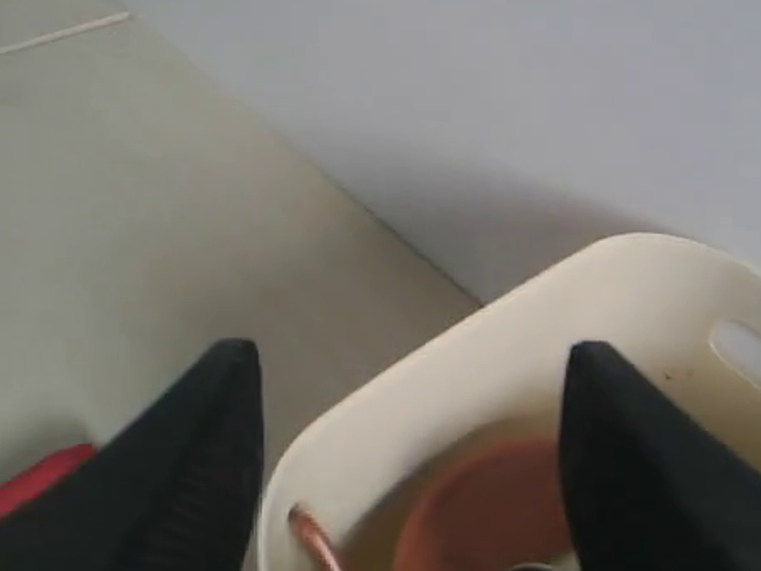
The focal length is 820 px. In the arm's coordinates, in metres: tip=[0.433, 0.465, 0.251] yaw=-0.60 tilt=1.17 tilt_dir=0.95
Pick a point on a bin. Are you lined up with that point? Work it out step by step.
Bin: at (663, 288)
Going straight down, the gripper lands: below the image
Offset right in the image ≈ 0.128 m
Offset up in the image ≈ 0.174 m
Image right, in the arm's axes = (cos(yaw), sin(yaw)) = (cos(-0.60), sin(-0.60)) = (0.825, -0.565)
Image up, in the arm's axes = (-sin(yaw), cos(yaw)) = (0.565, 0.825)
Move = offset right × image right + offset up × image up = 0.128 × (0.825, -0.565) + 0.174 × (0.565, 0.825) = (0.204, 0.071) m
Goal = tip + move = (0.433, 0.465) + (0.204, 0.071) = (0.637, 0.536) m
Length of the move = √(0.204² + 0.071²) = 0.216 m
Lined up (within 0.02 m)? 0.216 ≥ 0.02, so no
